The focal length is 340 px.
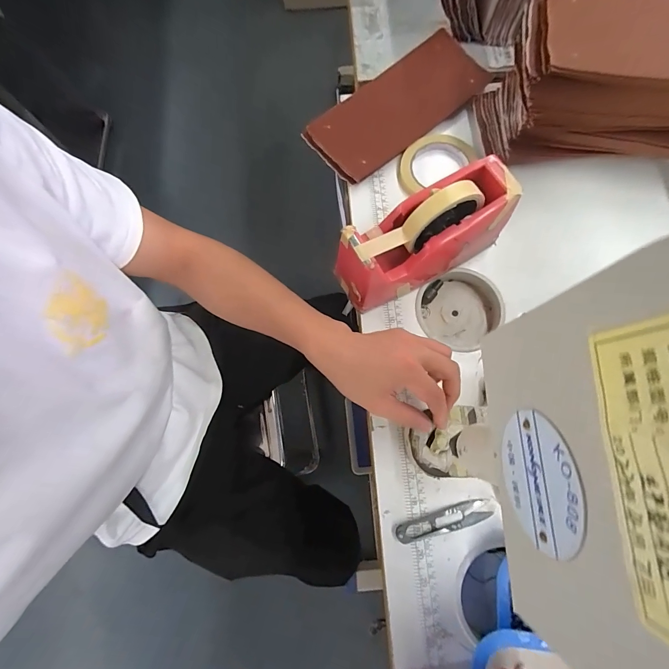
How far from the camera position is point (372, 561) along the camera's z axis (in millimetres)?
941

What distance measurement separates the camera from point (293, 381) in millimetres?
1074

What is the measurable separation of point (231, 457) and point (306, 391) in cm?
55.6

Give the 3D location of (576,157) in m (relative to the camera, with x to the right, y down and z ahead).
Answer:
(0.309, -0.226, 0.433)

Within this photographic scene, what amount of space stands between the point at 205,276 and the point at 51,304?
15.3 cm

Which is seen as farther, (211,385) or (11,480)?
(211,385)

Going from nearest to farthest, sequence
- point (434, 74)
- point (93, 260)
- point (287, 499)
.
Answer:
1. point (93, 260)
2. point (434, 74)
3. point (287, 499)

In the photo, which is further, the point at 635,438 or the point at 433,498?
the point at 433,498

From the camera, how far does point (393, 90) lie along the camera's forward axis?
488mm

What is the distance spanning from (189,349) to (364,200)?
336 mm

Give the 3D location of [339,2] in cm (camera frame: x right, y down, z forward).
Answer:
(1.9, -126.0, 128.6)

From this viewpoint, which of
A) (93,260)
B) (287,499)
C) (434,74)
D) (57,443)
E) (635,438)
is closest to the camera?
(635,438)

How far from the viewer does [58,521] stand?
0.26 metres

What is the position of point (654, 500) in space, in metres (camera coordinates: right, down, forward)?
(0.079, 0.041, 0.083)

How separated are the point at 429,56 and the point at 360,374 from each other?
46.8 cm

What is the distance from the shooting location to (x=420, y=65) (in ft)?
1.57

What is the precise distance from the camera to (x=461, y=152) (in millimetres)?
462

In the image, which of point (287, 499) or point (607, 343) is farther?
point (287, 499)

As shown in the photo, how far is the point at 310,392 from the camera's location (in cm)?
106.0

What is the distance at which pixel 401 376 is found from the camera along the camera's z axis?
1.003 feet

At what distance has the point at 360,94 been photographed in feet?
1.59

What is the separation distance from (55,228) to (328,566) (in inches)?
22.74

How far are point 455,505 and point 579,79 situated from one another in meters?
0.46
